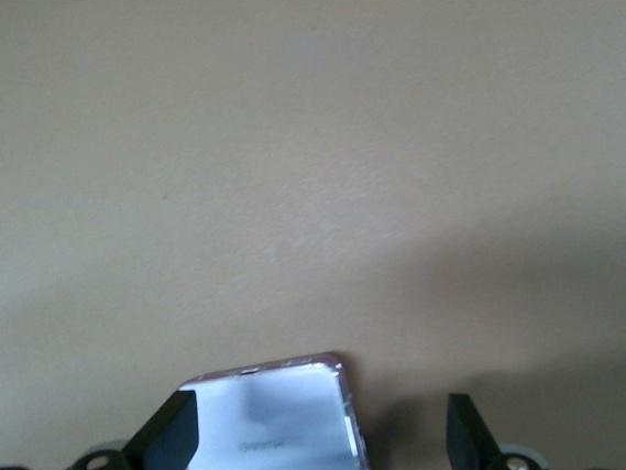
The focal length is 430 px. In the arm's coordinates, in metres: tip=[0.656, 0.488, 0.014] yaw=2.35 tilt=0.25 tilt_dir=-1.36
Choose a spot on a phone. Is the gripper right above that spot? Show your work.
Phone: at (279, 443)
Going straight down, the gripper lands at: (326, 404)
Gap right in the picture ~ -0.019 m
Gap up in the picture ~ -0.015 m
Picture right, in the arm's axes = (cos(yaw), sin(yaw)) = (cos(2.35), sin(2.35)) = (-0.703, 0.711)
Picture up, in the arm's axes = (-sin(yaw), cos(yaw)) = (-0.711, -0.703)
Move = gap right * picture right + gap up * picture up = -0.019 * (-0.703, 0.711) + (-0.015) * (-0.711, -0.703) = (0.024, -0.003) m
Goal = tip + move = (0.656, 0.488) + (0.024, -0.003) = (0.680, 0.485) m
Length of the move = sqrt(0.024**2 + (-0.003)**2) = 0.024 m
Lined up (within 0.02 m)? 0.024 >= 0.02, so no
